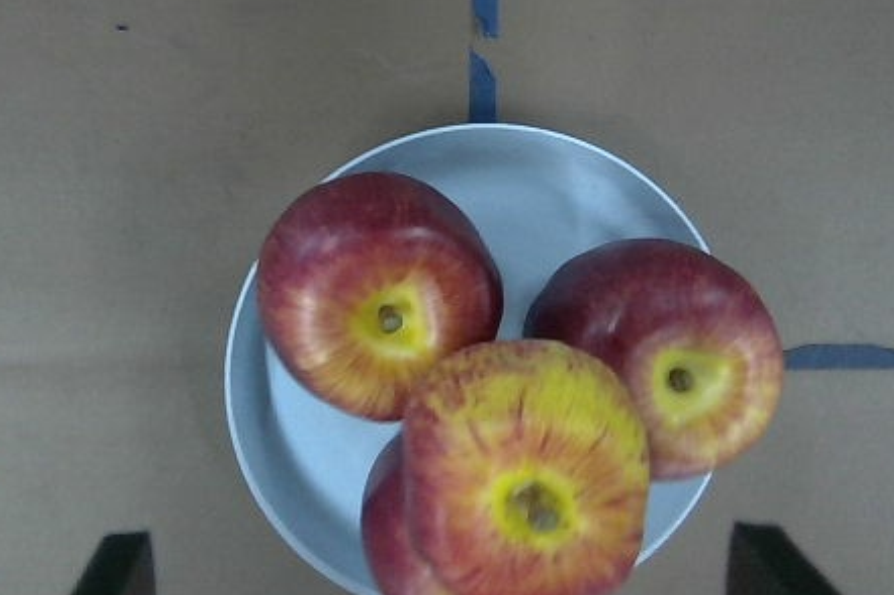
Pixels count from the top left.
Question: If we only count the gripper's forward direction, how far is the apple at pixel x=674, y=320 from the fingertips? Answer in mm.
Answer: 120 millimeters

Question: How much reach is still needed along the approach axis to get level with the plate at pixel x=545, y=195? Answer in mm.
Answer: 179 millimeters

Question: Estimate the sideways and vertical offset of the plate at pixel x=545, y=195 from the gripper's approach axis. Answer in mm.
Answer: 50 millimeters right, 46 millimeters up

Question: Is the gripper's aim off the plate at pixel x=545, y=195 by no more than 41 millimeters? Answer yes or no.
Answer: no

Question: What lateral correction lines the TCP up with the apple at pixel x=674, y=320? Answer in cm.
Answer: 8 centimeters right

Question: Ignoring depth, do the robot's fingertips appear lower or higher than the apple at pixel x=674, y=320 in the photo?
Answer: lower

